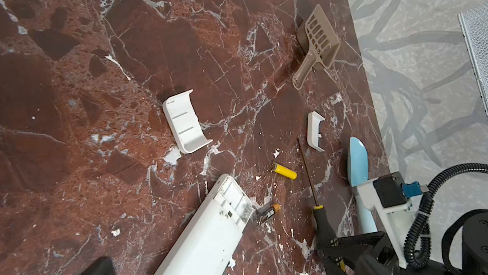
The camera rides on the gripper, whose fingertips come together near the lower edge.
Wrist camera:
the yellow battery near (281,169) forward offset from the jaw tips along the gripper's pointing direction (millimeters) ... 223
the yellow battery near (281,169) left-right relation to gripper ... right
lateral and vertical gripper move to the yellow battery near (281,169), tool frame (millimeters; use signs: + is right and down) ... [65, 120]
